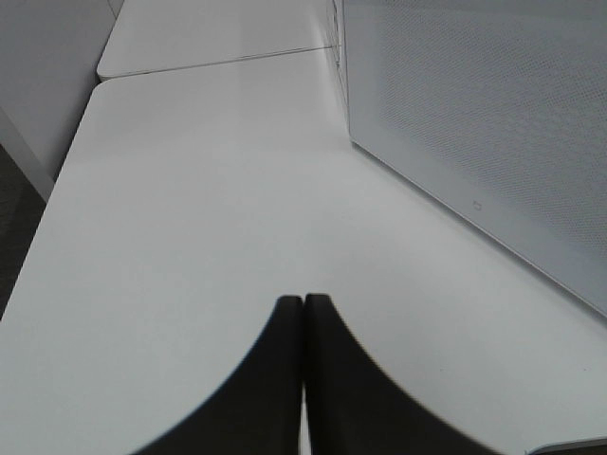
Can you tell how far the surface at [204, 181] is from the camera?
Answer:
I'd say 545 millimetres.
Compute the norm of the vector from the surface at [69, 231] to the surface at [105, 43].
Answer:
It's about 455 millimetres.
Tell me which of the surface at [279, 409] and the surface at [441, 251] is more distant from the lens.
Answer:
the surface at [441, 251]
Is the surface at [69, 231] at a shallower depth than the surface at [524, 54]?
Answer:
no
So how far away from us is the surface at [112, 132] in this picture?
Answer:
Approximately 638 millimetres.
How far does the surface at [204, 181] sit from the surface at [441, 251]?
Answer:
Around 277 millimetres, point to point.
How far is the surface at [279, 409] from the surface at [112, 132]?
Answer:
Just about 637 millimetres.
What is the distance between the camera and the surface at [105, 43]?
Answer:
It's 831 millimetres away.
